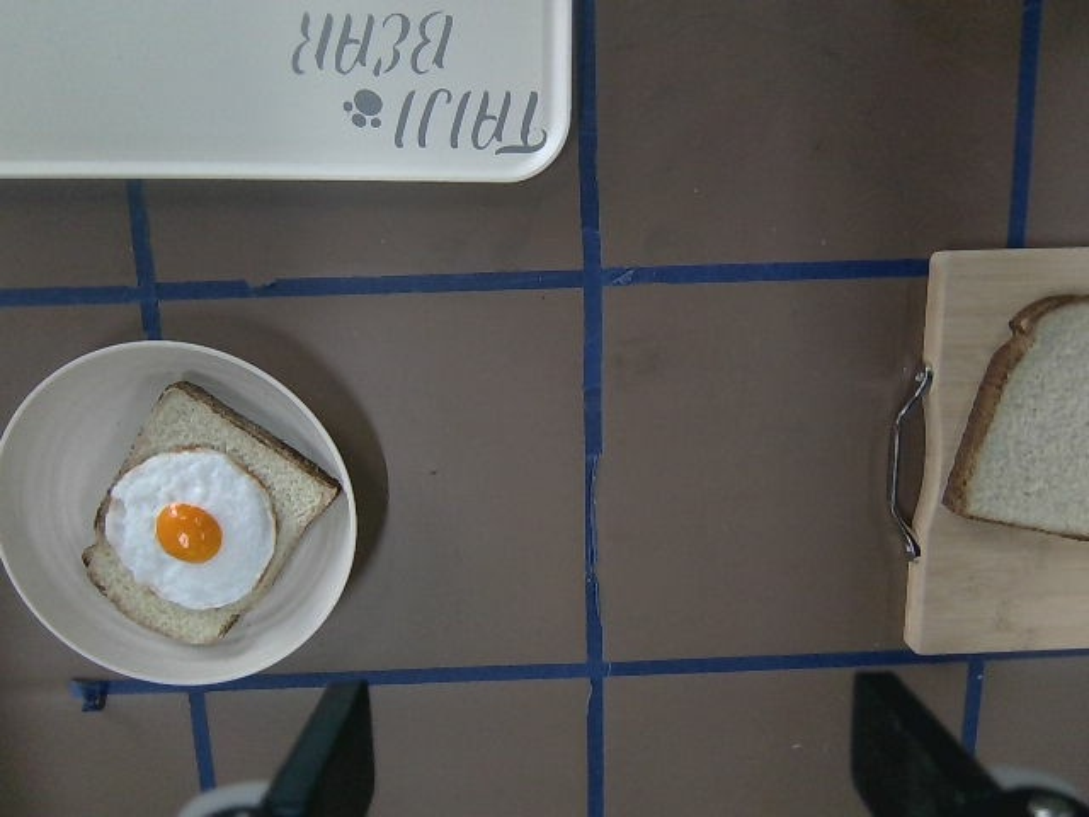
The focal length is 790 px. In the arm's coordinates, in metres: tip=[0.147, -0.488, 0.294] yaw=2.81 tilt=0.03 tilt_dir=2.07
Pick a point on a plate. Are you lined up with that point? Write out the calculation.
Plate: pixel (65, 441)
Going straight down, the gripper lands at: (559, 441)
Gap right in the picture ≈ -0.275 m
Gap up in the picture ≈ 0.009 m
Picture right, in the arm's axes = (cos(yaw), sin(yaw)) = (cos(2.81), sin(2.81)) = (-0.946, 0.326)
Picture up, in the arm's axes = (-sin(yaw), cos(yaw)) = (-0.326, -0.946)
Move = gap right × picture right + gap up × picture up = -0.275 × (-0.946, 0.326) + 0.009 × (-0.326, -0.946) = (0.257, -0.098) m
New position = tip + move = (0.147, -0.488) + (0.257, -0.098) = (0.404, -0.586) m
Distance to move = √(0.257² + (-0.098)²) = 0.275 m
Lined up (within 0.02 m)? 0.275 ≥ 0.02, so no
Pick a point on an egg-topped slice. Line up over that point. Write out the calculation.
Egg-topped slice: pixel (191, 523)
Going straight down, the gripper lands at: (559, 441)
Gap right in the picture ≈ -0.200 m
Gap up in the picture ≈ -0.034 m
Picture right, in the arm's axes = (cos(yaw), sin(yaw)) = (cos(2.81), sin(2.81)) = (-0.946, 0.326)
Picture up, in the arm's axes = (-sin(yaw), cos(yaw)) = (-0.326, -0.946)
Move = gap right × picture right + gap up × picture up = -0.200 × (-0.946, 0.326) + (-0.034) × (-0.326, -0.946) = (0.200, -0.033) m
New position = tip + move = (0.147, -0.488) + (0.200, -0.033) = (0.347, -0.521) m
Distance to move = √(0.200² + (-0.033)²) = 0.203 m
Lined up already (within 0.02 m)? 0.203 ≥ 0.02, so no
